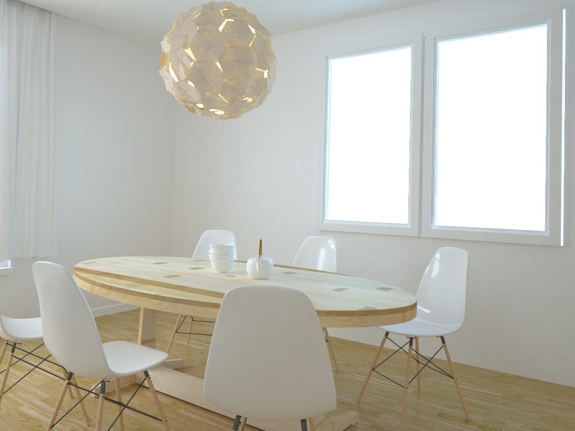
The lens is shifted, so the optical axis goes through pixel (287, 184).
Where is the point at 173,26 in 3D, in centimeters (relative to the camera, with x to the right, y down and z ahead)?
(-59, -82, 258)

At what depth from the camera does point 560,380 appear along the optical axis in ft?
10.6

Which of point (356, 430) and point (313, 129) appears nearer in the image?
point (356, 430)

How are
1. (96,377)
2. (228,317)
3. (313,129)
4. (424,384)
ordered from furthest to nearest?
(313,129), (424,384), (96,377), (228,317)

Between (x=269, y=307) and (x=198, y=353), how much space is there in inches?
95.8

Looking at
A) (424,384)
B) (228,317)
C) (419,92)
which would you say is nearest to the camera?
(228,317)

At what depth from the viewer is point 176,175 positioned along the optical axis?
5.44 m

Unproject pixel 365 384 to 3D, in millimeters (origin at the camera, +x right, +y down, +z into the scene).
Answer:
(449, 1151, 2851)

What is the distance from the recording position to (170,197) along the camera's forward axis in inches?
214

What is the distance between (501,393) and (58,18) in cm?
452

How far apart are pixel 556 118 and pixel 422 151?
3.08ft

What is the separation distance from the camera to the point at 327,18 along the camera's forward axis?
13.8 feet

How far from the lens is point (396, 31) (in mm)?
4001

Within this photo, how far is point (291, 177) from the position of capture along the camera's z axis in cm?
455

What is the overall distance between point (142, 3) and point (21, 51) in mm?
1084

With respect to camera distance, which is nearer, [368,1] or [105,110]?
[368,1]

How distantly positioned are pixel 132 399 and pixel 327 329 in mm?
1887

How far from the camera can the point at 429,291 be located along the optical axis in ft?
9.78

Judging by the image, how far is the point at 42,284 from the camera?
1.90 m

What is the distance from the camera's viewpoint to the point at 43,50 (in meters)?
4.22

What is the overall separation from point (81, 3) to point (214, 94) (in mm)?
2224

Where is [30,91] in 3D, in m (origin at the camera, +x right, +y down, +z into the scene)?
(-2.12, -0.76, 4.11)

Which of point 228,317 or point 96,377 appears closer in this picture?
point 228,317
